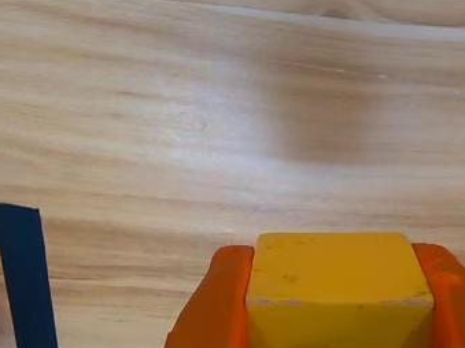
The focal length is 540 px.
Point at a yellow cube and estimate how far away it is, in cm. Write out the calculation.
Position in the image: (340, 302)
Endpoints: (248, 315), (431, 315)
Size in the image = 431 - 248 = 183 px
Actual size ≈ 3.8 cm
Distance = focal length * actual size / size in the image = 540 * 3.8 / 183 = 11.2 cm
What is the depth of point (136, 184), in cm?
22.3
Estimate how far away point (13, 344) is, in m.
0.26
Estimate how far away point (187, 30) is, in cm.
19.6
